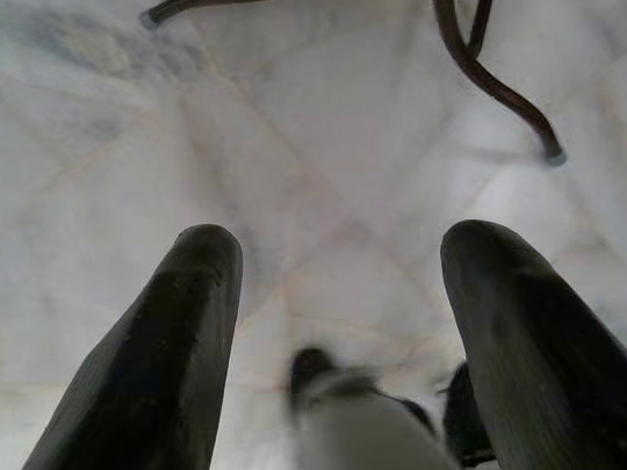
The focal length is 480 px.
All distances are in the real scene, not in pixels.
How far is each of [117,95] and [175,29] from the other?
131 mm

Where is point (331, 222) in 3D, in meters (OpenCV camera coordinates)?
(0.026, -0.018, 0.673)

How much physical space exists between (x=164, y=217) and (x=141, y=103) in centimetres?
17.0

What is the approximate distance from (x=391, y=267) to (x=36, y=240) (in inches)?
19.35

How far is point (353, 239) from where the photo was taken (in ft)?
2.204

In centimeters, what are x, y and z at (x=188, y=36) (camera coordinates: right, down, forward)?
(-18.4, -29.3, 69.3)

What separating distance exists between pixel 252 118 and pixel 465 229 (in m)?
0.614

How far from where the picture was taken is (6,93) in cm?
66.8

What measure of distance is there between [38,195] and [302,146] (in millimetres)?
373

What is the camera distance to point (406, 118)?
0.702 meters

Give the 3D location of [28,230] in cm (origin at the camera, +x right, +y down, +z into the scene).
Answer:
(-39.1, -0.7, 64.9)

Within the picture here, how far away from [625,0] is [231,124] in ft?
2.417

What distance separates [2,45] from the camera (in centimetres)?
67.8

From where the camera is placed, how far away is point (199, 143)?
2.213 ft

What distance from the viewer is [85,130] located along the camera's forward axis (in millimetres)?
667

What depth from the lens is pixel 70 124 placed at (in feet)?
2.189

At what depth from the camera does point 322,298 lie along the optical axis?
65.9cm

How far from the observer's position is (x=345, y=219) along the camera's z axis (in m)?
0.674

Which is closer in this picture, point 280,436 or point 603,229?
point 280,436
